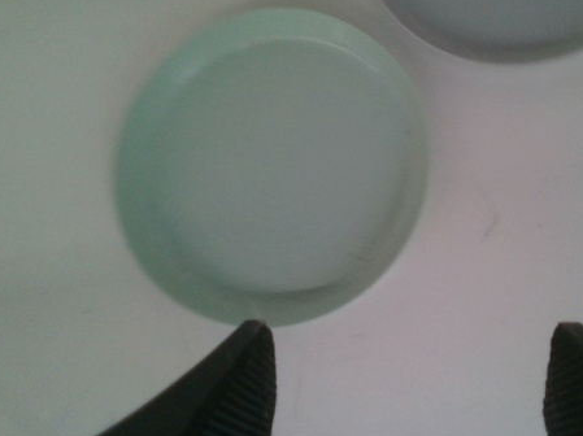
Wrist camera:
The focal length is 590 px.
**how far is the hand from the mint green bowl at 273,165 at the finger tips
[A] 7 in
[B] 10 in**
[B] 10 in

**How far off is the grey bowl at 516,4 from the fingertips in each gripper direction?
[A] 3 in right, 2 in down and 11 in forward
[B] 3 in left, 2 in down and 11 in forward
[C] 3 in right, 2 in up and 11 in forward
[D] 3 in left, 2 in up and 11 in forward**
[C] 3 in right, 2 in up and 11 in forward

